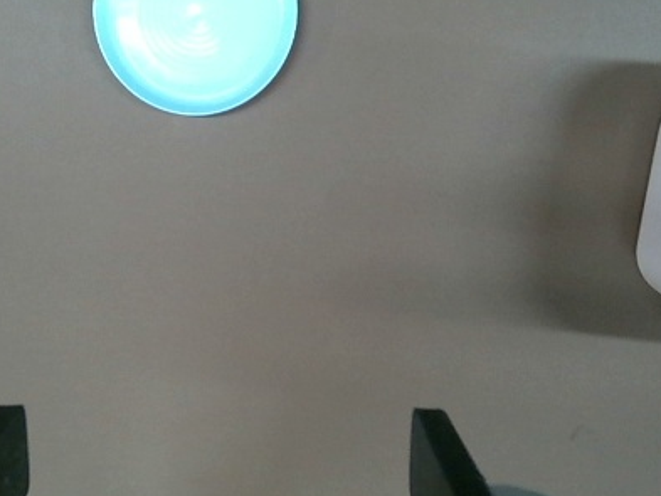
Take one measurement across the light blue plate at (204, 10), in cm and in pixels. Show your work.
True span ≈ 18.6 cm
Edges: (93, 10), (296, 10)
Apparent span = 296 - 93 = 203 px
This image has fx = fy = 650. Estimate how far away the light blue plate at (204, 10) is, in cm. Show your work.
Distance = focal length * true span / apparent span = 650 * 18.6 / 203 = 59.6 cm
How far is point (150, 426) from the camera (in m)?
0.669
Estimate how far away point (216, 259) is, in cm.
63.8
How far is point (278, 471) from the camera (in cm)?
66.8
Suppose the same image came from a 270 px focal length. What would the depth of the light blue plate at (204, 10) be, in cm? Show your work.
Distance = focal length * true span / apparent span = 270 * 18.6 / 203 = 24.7 cm
